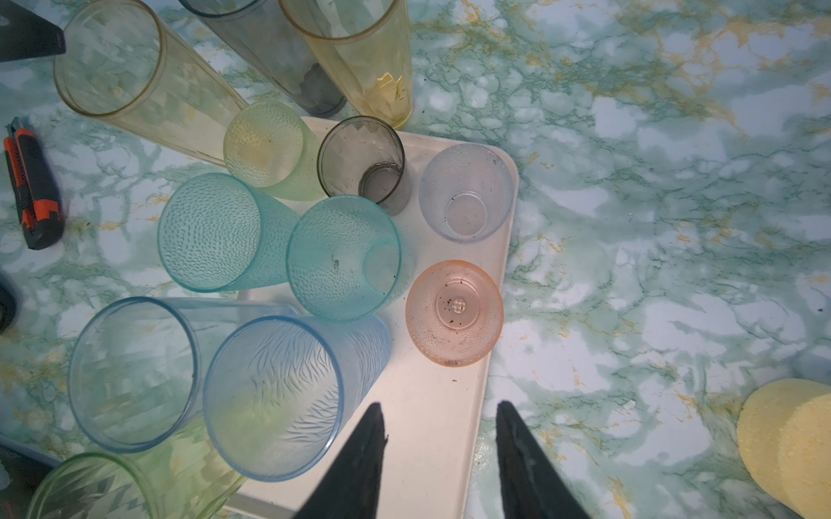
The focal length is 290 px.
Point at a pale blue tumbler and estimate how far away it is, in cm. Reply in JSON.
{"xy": [261, 433], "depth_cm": 18.2}
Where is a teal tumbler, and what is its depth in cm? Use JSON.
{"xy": [226, 228], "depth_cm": 20.2}
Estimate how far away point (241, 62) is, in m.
0.348
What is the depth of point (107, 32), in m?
0.213
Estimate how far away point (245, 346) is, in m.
0.182
